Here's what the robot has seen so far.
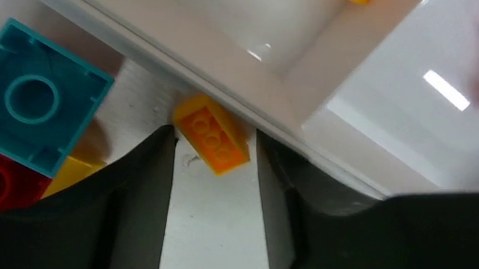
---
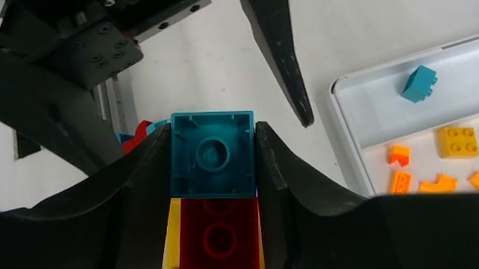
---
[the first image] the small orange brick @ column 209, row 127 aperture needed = 1.7 cm
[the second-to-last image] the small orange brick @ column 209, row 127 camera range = 13.4 cm
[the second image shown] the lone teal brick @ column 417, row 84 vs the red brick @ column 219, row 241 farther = The lone teal brick
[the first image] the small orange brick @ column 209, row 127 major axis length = 3.2 cm
